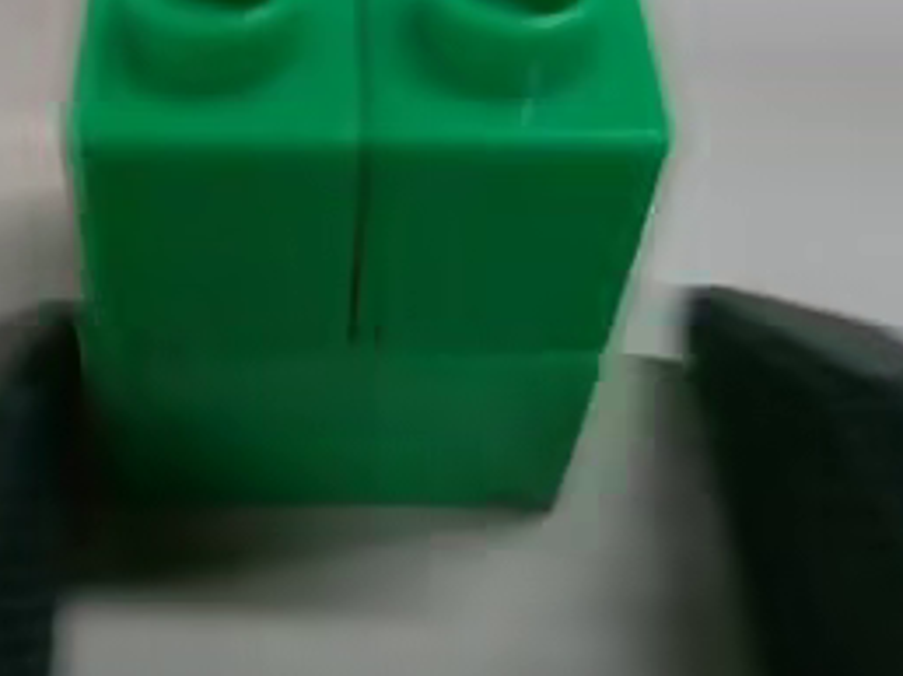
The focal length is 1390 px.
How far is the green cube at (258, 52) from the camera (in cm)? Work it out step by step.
Physical span ≈ 1.6 cm
Endpoints: (82, 52), (358, 52)
Span in the image = 358 - 82 = 276 px
Depth = focal length × physical span / span in the image = 1390 × 1.6 / 276 = 8.1 cm
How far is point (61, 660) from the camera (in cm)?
8.4
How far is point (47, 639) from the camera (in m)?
0.08
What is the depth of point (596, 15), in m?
0.08
